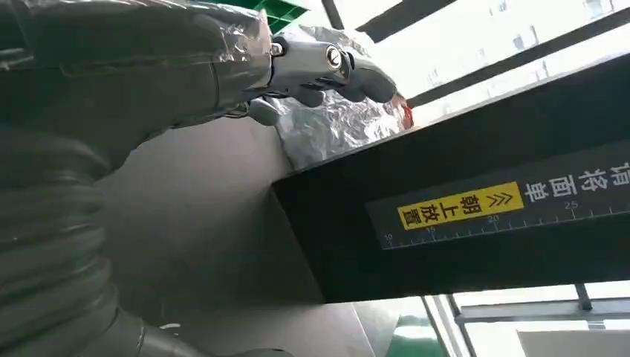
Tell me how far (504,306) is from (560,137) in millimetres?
1977

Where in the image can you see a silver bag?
(335,123)

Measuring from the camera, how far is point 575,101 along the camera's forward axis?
188 millimetres

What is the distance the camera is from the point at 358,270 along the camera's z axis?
29.6 cm

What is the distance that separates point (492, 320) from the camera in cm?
177.2

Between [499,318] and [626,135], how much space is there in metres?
1.945

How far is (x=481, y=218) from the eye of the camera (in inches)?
9.14

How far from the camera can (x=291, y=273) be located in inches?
11.81

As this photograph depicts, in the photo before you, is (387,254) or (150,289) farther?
(387,254)

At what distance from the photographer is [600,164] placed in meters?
0.191

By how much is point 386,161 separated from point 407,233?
0.061m

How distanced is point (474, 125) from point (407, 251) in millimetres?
113

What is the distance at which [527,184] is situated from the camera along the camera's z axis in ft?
0.695

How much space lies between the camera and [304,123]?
0.367 meters

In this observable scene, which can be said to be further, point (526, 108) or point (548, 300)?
point (548, 300)

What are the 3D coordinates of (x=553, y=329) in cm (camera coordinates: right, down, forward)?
(119.6, 74.5, 159.9)

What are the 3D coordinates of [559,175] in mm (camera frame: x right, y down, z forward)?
(155, -3, 202)

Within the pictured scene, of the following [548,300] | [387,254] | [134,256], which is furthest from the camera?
[548,300]
